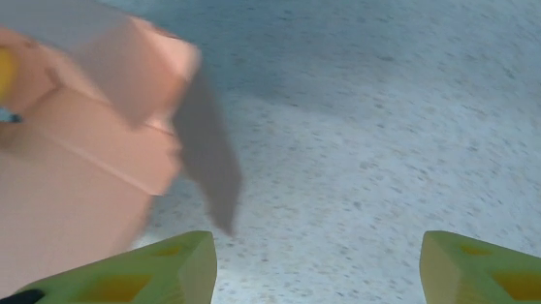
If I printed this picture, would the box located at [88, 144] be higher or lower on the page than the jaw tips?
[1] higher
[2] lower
1
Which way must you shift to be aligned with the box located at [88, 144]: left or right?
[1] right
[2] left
2
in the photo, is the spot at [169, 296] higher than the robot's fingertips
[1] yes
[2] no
2
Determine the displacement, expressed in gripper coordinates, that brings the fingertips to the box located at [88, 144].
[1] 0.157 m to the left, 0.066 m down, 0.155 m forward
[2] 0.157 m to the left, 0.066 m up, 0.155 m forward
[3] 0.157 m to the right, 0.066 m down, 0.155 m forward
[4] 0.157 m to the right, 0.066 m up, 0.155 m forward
1
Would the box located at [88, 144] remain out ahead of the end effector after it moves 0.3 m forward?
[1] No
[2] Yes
1
